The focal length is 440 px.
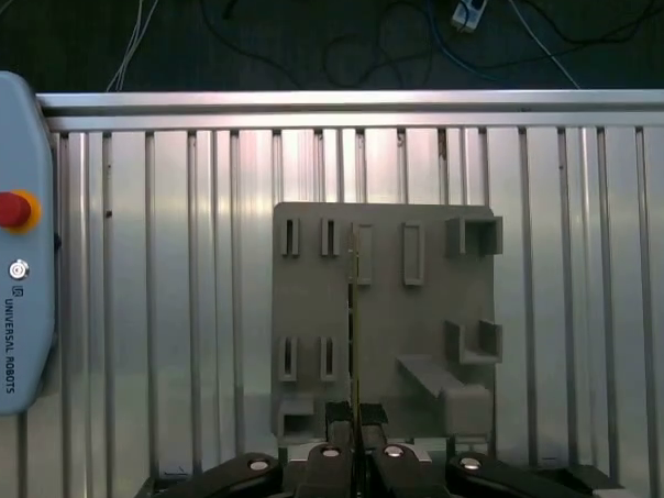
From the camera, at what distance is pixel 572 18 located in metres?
1.31

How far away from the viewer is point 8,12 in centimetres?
122.5

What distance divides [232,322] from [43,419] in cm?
19.4

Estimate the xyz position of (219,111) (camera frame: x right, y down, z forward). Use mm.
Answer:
(-108, -132, 417)

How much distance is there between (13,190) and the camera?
0.36 meters

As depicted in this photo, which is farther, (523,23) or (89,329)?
(523,23)

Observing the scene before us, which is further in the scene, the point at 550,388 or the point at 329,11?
the point at 329,11

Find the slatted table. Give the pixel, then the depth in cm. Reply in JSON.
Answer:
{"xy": [174, 316], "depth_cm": 40.0}

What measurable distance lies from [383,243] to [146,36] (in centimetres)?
117.1

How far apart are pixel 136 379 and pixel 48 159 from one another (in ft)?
0.69

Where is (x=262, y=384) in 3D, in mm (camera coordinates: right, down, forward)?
(-65, 126, 402)

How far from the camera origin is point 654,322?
16.70 inches

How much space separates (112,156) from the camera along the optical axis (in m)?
0.41

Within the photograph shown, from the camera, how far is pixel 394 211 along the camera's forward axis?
1.339ft

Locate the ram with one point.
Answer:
(354, 327)

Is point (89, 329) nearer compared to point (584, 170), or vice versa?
point (89, 329)

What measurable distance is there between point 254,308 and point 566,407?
0.31m

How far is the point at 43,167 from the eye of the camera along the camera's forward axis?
14.50 inches

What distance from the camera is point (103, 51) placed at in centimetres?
122.6

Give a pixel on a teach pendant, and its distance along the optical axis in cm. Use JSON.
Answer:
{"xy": [8, 261], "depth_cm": 36.2}
